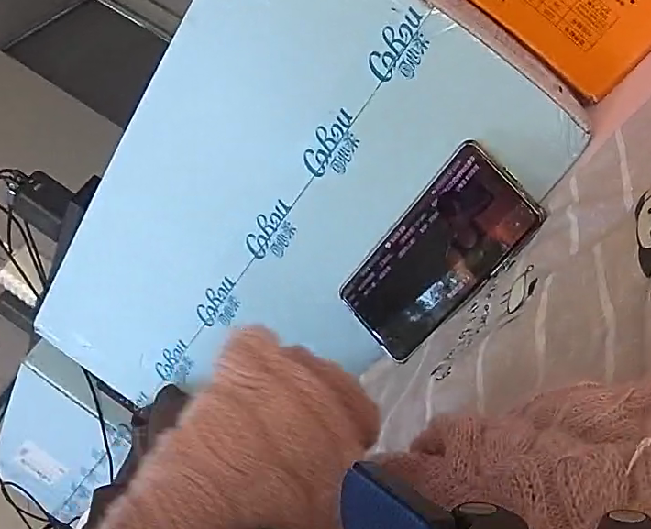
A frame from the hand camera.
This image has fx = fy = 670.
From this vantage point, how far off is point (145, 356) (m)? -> around 0.609 meters
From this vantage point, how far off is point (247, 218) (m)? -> around 0.509 meters
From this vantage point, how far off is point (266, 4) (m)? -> around 0.424 meters
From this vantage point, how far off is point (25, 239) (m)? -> around 0.727 meters
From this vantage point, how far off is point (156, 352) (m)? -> around 0.603 meters
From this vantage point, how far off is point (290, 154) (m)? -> around 0.475 meters
